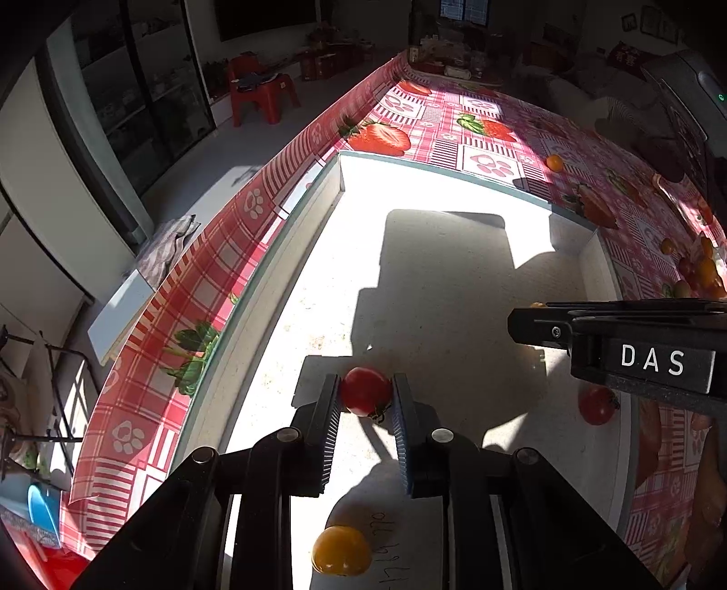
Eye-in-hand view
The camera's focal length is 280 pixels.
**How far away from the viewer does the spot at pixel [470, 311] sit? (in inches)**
6.0 inches from the camera.

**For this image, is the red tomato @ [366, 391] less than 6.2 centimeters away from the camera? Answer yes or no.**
no

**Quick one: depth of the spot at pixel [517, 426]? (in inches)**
I'd estimate 4.7 inches.

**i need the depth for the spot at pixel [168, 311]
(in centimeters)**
That's 10.8 centimeters.

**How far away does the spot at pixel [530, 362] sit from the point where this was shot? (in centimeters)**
Depth: 13.5 centimeters.

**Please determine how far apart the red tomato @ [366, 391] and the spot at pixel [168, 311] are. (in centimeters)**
Looks like 9.9 centimeters.

